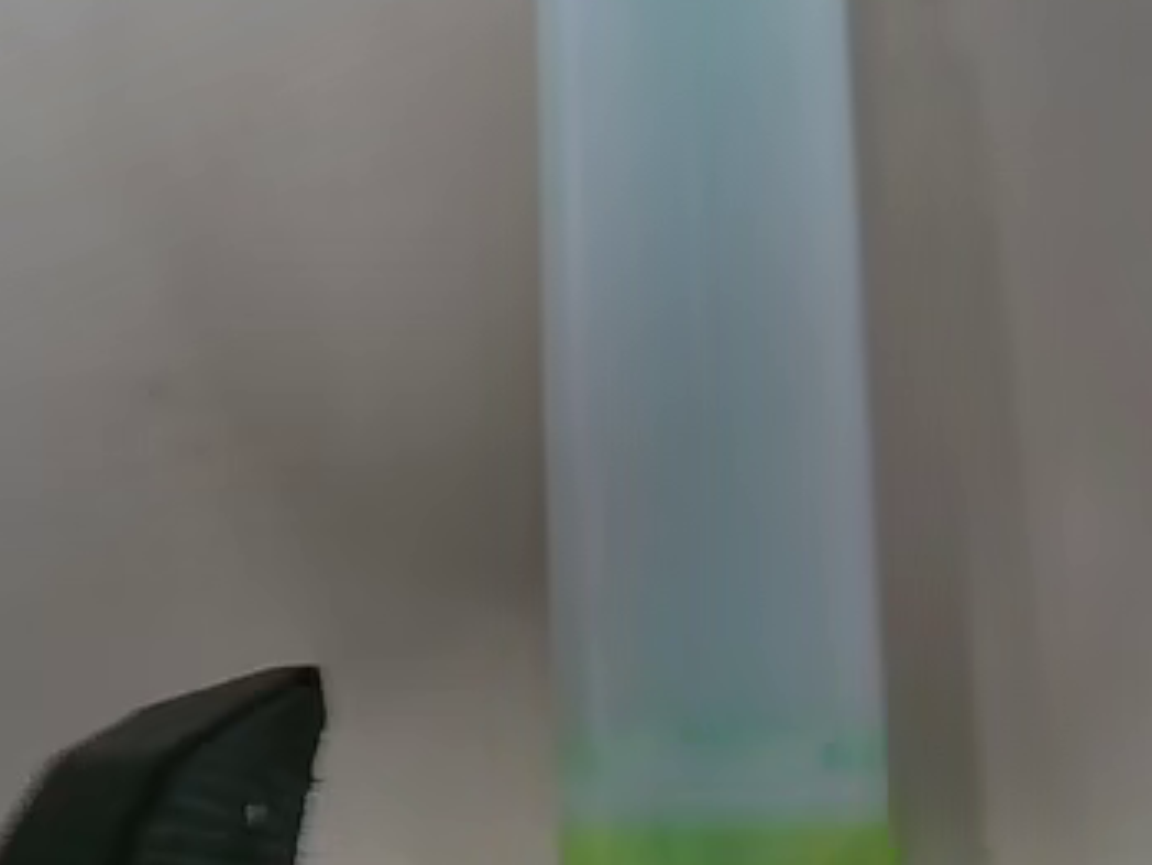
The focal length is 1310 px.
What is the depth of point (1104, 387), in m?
0.105
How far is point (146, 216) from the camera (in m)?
0.111
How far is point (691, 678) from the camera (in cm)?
9.1
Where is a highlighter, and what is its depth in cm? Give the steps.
Location: (717, 589)
Edge pixels: (548, 573), (871, 562)
Apparent span = sqrt((871 - 548)^2 + (573 - 562)^2) = 323 px
True span: about 2.3 cm
Depth = focal length * true span / apparent span = 1310 * 2.3 / 323 = 9.3 cm
